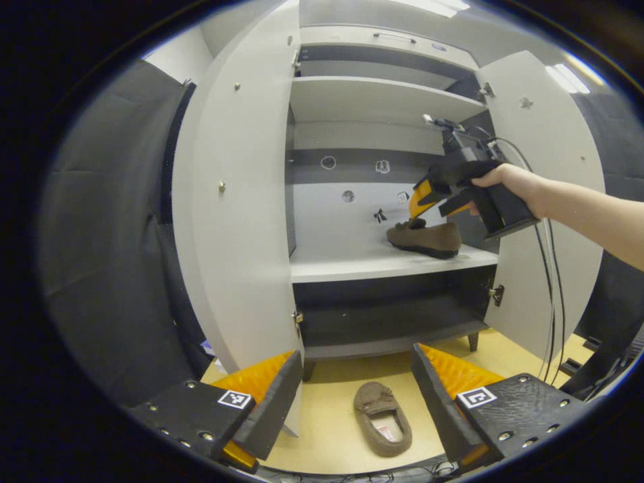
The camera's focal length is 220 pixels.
Depth to the shoe cabinet at x=384, y=262, please. 15.7 in.
Depth to the spot at pixel x=485, y=380, please. 2.4 in.
Depth to the spot at pixel x=403, y=163, please. 21.5 in.
Depth to the spot at pixel x=419, y=294, please. 22.8 in.
Depth to the spot at pixel x=363, y=149, please. 21.1 in.
